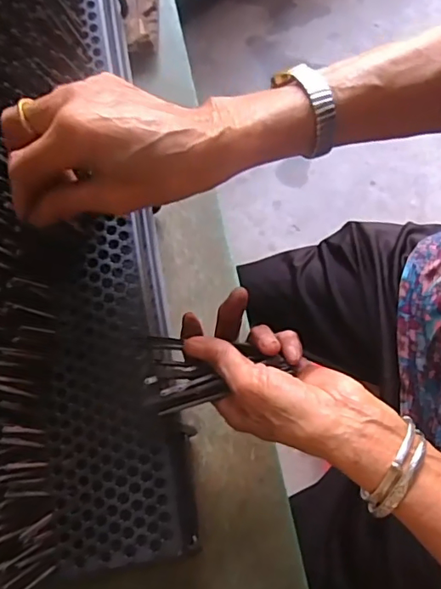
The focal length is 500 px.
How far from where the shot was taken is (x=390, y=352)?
1.596 feet

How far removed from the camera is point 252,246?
1.18 meters

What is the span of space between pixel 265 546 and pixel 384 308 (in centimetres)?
26.1

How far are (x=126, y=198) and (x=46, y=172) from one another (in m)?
0.04

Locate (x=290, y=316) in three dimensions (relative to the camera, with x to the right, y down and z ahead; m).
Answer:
(0.082, 0.029, 0.564)

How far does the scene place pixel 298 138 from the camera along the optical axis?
34.5 centimetres

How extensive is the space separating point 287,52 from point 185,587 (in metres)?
1.31

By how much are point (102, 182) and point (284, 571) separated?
325mm

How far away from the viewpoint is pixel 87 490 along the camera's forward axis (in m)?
0.35

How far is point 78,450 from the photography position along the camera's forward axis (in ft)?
1.19

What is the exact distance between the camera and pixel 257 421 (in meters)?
0.31

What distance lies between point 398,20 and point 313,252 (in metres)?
1.10

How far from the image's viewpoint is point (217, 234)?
49.8 centimetres

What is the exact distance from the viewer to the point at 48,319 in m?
0.40

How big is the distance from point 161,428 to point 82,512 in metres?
0.08

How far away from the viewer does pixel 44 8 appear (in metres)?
0.44

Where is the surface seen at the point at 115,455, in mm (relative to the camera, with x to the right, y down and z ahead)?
(-72, 118, 360)

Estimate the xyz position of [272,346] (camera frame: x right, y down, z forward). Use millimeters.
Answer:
(38, 38, 342)
